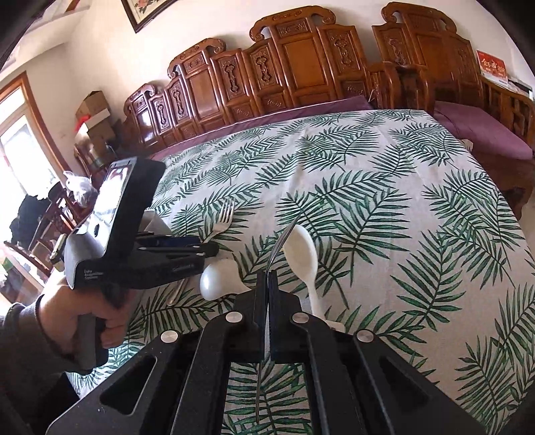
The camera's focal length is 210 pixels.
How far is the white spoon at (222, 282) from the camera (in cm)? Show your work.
Physical span ≈ 3.7 cm
Endpoints: (217, 260), (226, 295)
Span in the image = sqrt((226 - 217)^2 + (295 - 260)^2) = 36 px
Distance = focal length * physical span / span in the image = 210 * 3.7 / 36 = 21.6 cm
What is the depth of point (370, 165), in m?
0.285
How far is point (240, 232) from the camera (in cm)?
27.5
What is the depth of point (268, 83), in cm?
100.9
